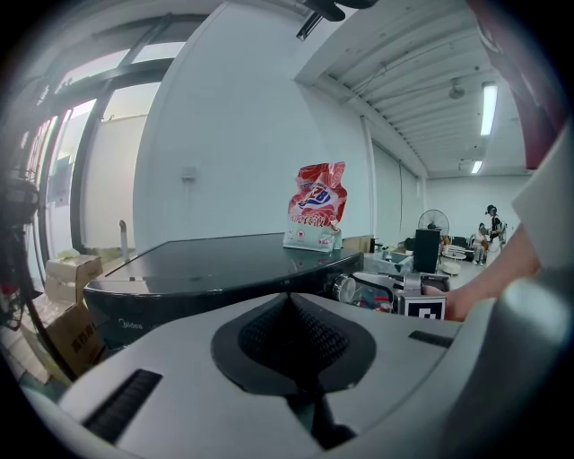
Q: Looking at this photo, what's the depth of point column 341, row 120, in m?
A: ~1.384 m
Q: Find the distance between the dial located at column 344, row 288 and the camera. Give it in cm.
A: ~25.2 cm
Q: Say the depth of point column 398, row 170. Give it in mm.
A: ~2707 mm
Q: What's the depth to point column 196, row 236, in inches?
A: ~31.7 in
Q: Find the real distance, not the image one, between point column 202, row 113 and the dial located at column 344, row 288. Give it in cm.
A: ~130.5 cm
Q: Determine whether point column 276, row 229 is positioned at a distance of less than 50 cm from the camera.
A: no
